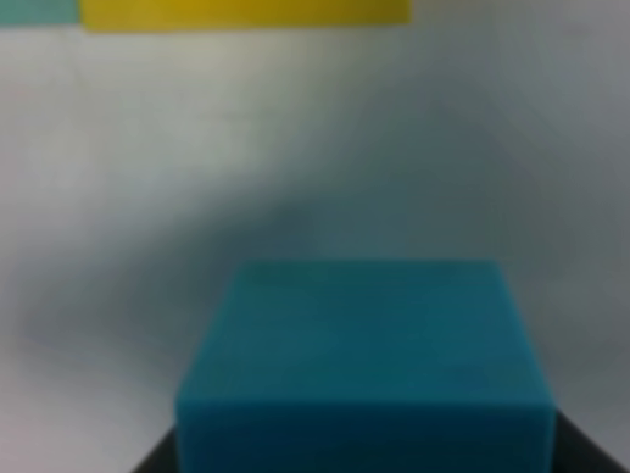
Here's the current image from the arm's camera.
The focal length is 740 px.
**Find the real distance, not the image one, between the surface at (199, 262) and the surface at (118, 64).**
roughly 4.3 cm

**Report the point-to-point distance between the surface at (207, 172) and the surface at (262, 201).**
roughly 1.3 cm

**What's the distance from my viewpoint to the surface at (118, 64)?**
roughly 14.9 cm

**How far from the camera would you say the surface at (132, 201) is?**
roughly 15.5 cm

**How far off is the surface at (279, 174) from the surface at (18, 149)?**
roughly 5.3 cm

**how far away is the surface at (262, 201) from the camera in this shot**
roughly 15.4 cm

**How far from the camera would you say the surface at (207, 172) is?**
roughly 15.3 cm

